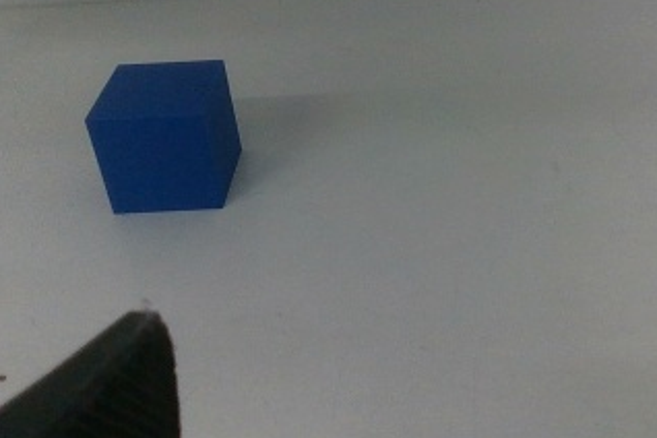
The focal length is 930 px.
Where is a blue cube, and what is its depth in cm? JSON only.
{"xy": [164, 131], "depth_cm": 40.2}
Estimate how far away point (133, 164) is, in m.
0.412
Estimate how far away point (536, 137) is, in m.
0.460
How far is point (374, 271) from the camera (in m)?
0.380
